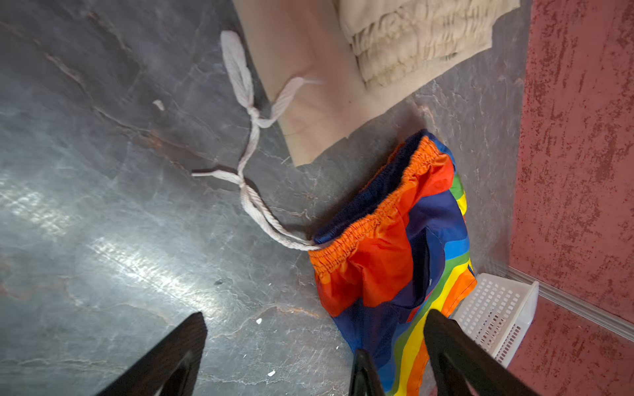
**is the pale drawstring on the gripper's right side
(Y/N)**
N

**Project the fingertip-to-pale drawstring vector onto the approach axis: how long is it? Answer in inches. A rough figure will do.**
~4 inches

